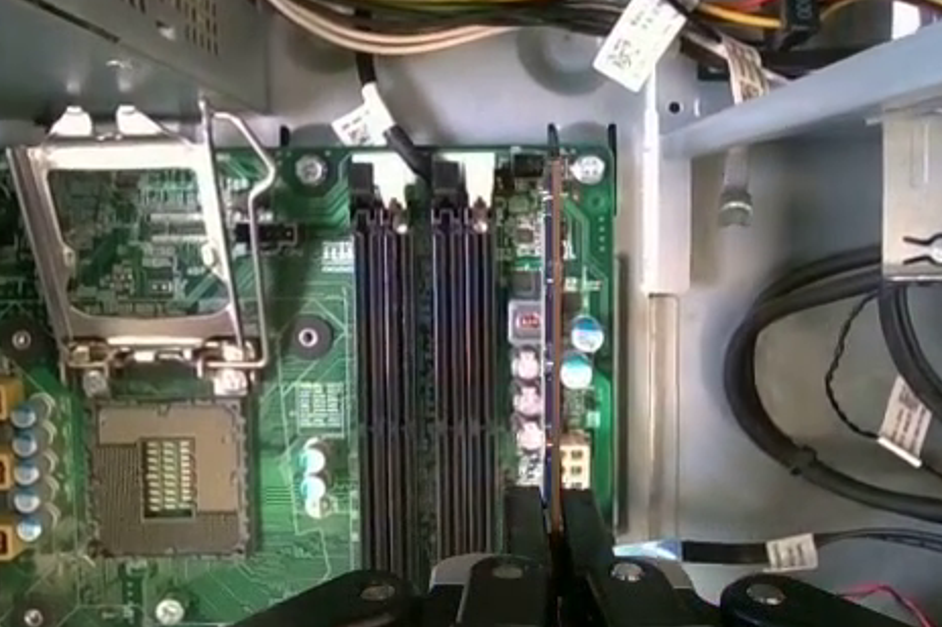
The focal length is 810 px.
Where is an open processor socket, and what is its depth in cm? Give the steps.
Location: (169, 469)
Edges: (92, 479), (245, 479)
Size in pixels = 245 - 92 = 153 px
Real size: about 4.0 cm
Depth = focal length * real size / size in pixels = 810 * 4.0 / 153 = 21.2 cm
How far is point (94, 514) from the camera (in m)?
0.209
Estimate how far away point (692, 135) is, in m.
0.180
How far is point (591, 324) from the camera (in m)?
0.205
